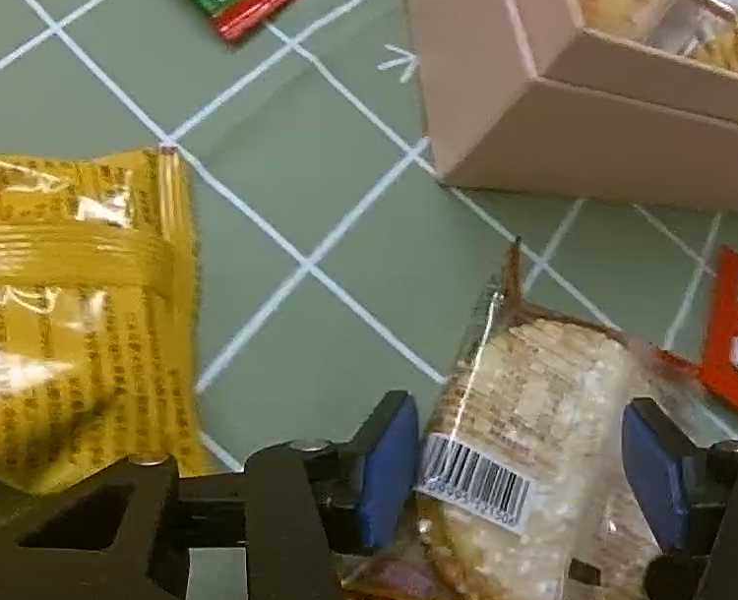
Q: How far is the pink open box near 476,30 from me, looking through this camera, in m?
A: Maybe 0.183 m.
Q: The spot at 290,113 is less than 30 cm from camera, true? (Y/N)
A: Y
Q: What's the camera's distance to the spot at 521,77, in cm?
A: 16.3 cm, roughly.
